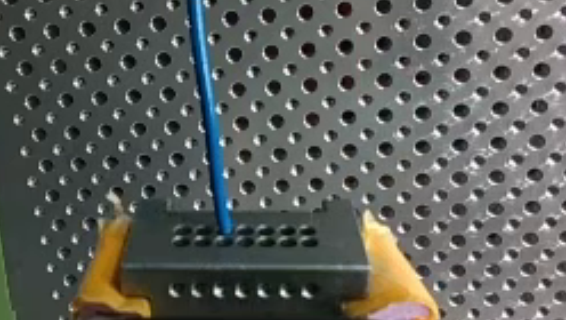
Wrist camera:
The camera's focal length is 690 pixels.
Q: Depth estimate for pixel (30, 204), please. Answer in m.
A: 0.416
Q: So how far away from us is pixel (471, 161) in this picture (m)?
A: 0.394
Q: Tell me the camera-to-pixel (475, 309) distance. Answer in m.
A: 0.435
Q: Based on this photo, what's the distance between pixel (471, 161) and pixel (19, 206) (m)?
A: 0.271
